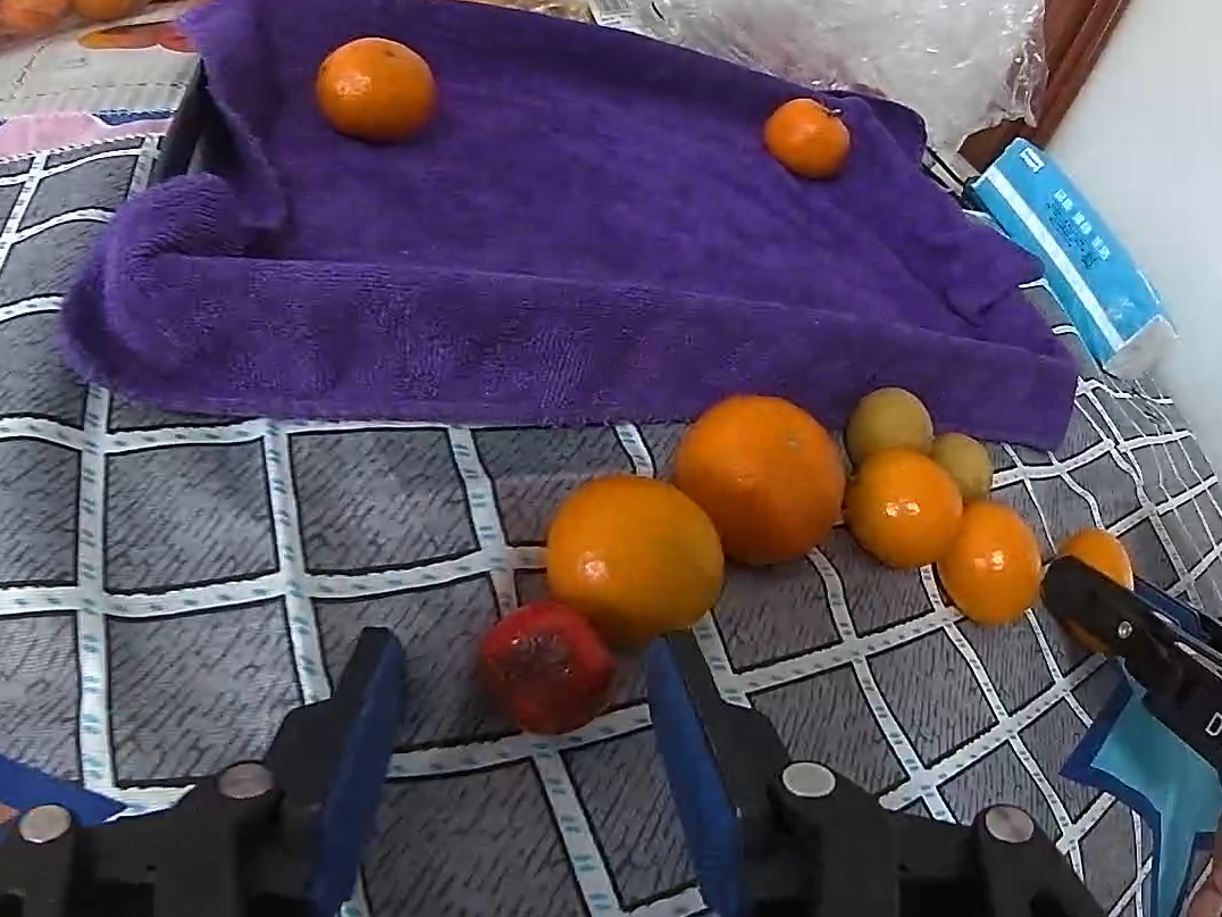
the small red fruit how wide Roughly 2.0 cm.
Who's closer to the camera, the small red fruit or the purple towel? The small red fruit.
